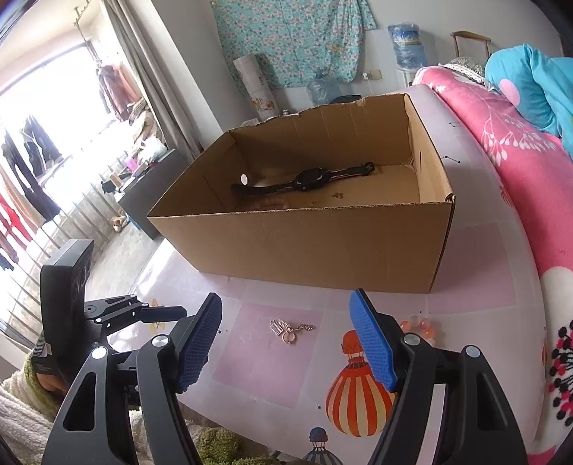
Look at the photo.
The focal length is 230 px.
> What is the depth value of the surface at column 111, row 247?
174 cm
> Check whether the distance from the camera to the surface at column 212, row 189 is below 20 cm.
no
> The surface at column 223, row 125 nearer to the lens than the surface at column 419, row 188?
no
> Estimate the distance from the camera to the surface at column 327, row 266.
18 cm
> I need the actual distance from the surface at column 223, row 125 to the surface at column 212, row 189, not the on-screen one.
158 cm
